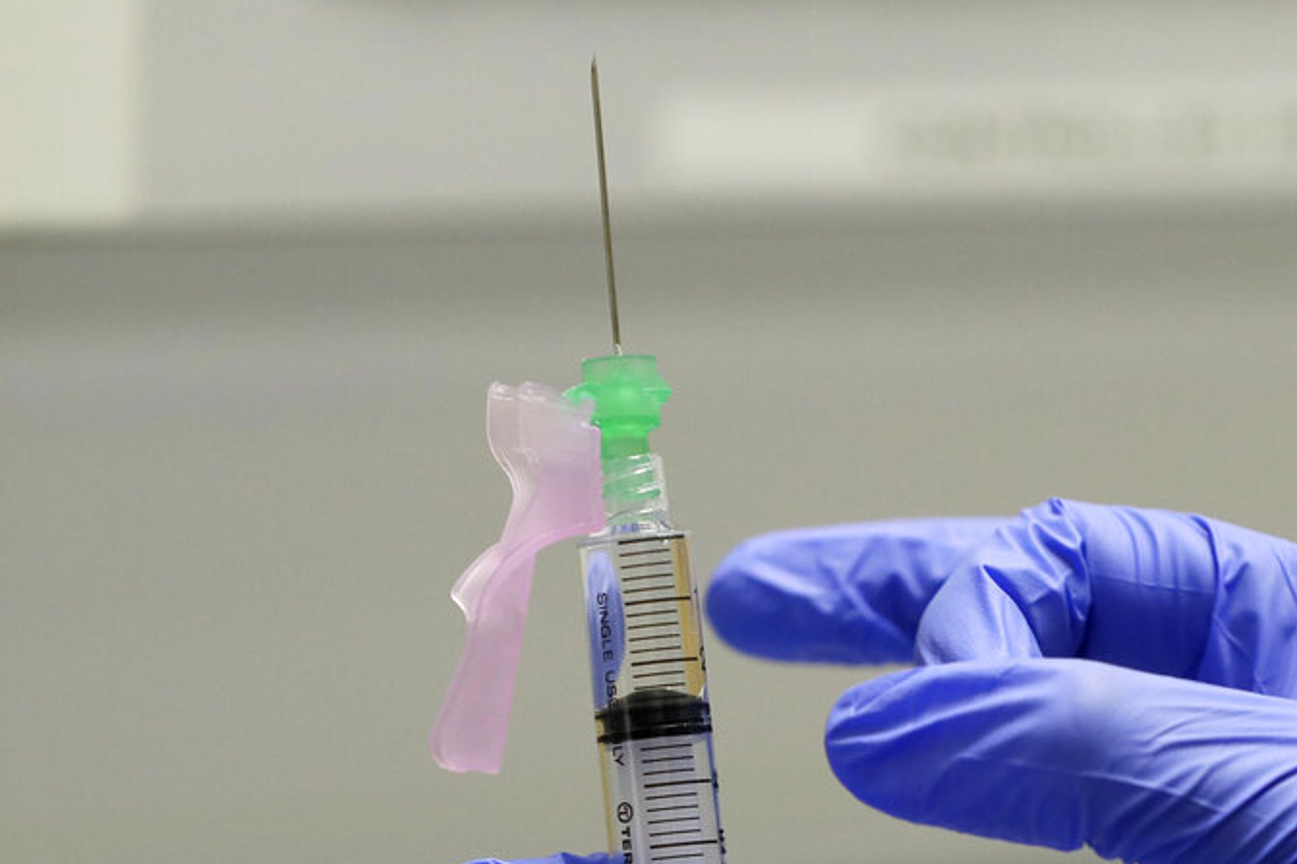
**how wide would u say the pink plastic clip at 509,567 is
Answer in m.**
0.011 m

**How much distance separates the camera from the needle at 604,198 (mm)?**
137 mm

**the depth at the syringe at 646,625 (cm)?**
14.8 cm

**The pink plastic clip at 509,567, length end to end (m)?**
0.033 m

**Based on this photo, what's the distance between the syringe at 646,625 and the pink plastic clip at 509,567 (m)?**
0.014 m

